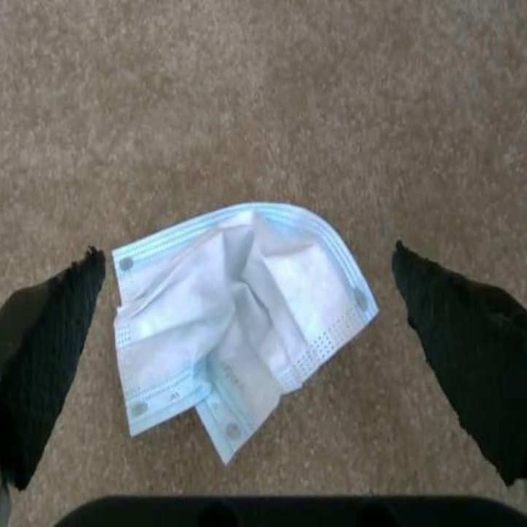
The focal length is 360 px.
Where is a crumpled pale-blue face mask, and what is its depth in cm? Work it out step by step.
Position in the image: (236, 315)
Opposite edges: (119, 375), (365, 281)
Apparent size = √((365 - 119)² + (375 - 281)²) = 263 px
Real size ≈ 12.1 cm
Distance = focal length × real size / apparent size = 360 × 12.1 / 263 = 16.6 cm
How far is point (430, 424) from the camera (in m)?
0.181
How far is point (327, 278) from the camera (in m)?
0.159
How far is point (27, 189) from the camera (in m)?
0.223
